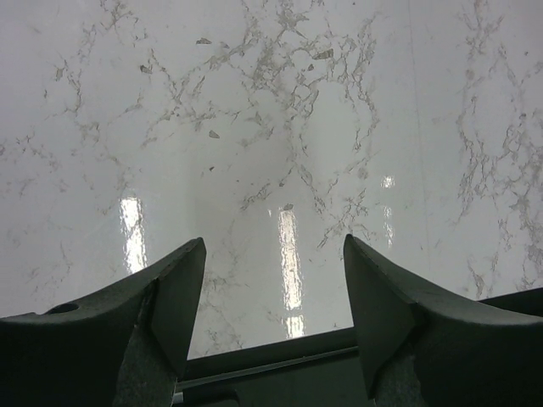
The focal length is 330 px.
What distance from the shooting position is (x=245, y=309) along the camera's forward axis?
335mm

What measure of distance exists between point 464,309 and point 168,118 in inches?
11.82

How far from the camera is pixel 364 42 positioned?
0.37 meters

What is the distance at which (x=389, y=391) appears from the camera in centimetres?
8.9

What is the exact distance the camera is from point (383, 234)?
0.38 meters

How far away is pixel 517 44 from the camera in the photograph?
42.5cm

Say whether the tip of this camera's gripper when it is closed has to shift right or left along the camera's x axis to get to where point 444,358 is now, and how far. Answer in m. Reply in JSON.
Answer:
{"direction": "right", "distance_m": 0.032}

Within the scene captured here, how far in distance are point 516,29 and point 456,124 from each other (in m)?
0.16

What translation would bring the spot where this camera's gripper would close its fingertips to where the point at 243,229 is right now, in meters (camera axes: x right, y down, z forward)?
(-0.031, 0.006, 0.185)

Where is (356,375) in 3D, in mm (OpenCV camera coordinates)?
(89, 189, 365)

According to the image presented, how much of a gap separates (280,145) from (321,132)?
48 mm

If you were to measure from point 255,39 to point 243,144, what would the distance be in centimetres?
10.8

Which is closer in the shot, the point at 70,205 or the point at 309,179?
the point at 70,205

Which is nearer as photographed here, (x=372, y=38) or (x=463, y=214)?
(x=372, y=38)

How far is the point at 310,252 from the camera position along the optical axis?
35.2cm

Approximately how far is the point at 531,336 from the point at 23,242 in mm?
349

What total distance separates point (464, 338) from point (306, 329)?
1.047ft

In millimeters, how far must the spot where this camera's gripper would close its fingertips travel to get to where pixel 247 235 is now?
188

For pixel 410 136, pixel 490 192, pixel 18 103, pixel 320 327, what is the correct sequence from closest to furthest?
pixel 18 103 < pixel 320 327 < pixel 410 136 < pixel 490 192

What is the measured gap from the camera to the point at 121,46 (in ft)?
0.99

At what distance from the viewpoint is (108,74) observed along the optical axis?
300 mm

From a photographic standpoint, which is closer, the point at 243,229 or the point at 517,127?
the point at 243,229

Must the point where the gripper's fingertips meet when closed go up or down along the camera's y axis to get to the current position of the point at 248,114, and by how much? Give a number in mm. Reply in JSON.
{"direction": "up", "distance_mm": 110}

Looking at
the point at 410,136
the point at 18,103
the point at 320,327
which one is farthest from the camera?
the point at 410,136

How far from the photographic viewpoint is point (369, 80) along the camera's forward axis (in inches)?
14.53

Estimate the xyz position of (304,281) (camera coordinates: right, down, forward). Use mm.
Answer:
(29, 81, 351)

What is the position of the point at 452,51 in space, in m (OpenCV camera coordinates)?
(0.213, -0.186, 0.398)
